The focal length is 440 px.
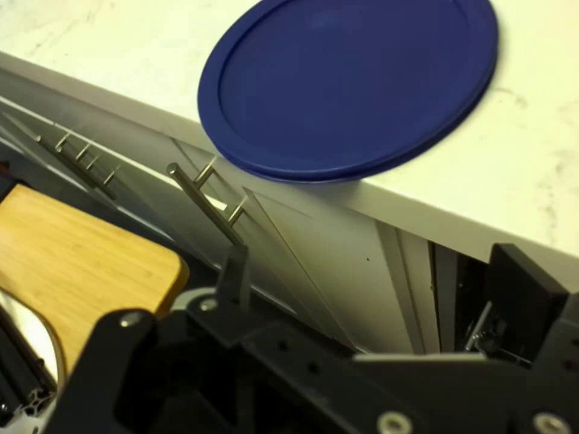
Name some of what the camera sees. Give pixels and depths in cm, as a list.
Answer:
- wooden board (85, 254): 46.7 cm
- round dark blue lid (345, 85): 26.4 cm

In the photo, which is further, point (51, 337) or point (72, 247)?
point (72, 247)

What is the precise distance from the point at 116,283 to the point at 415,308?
1.058 feet

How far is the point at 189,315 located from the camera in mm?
111

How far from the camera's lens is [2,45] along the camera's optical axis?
45.3 centimetres

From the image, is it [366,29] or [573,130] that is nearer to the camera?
[573,130]

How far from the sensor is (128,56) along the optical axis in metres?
0.366

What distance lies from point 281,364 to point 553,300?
0.282 ft

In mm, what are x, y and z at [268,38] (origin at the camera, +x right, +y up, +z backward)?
(-15, 126, -311)

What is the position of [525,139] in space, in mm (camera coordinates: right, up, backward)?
(113, 37, -213)

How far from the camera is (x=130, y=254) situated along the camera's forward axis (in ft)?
1.471

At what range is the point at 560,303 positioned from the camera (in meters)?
0.125

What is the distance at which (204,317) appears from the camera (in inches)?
4.29

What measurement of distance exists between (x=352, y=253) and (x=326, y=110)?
0.173m

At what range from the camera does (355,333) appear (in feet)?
2.547

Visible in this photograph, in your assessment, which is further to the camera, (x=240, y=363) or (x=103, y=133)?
(x=103, y=133)

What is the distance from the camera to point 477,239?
212mm

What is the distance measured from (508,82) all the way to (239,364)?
0.213m
